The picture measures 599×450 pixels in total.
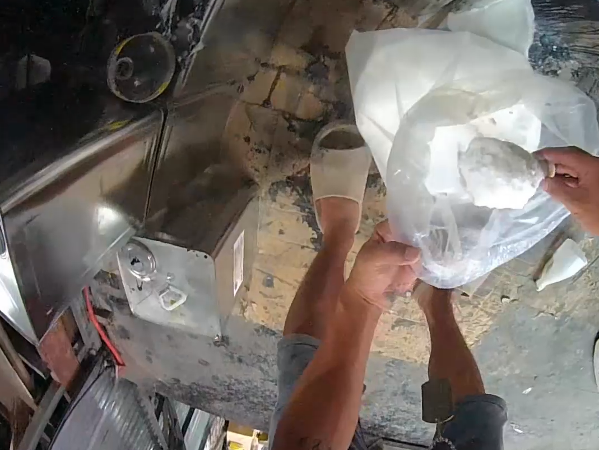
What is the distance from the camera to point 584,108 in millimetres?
339

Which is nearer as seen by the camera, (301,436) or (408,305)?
(301,436)

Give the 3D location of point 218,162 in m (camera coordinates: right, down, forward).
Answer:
(-0.191, -0.144, 0.778)

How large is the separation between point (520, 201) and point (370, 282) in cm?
19.4

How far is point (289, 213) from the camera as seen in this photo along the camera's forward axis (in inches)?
33.51

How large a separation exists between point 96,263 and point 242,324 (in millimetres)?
620

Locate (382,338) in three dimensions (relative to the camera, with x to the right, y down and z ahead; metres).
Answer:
(0.255, 0.357, 1.018)

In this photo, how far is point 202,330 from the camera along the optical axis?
2.320 ft

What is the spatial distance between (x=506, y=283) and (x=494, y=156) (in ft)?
2.097

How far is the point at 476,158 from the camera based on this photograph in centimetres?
33.5

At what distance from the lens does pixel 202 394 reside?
1.401m

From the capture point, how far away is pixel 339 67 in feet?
2.107

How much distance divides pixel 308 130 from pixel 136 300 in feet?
1.747

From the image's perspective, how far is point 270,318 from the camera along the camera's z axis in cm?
103.1

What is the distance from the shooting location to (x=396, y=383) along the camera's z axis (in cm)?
111.7

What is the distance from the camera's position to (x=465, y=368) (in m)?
0.601

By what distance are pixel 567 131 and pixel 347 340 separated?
17.03 inches

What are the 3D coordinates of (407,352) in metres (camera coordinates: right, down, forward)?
(0.341, 0.416, 1.026)

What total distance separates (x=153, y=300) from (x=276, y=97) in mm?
501
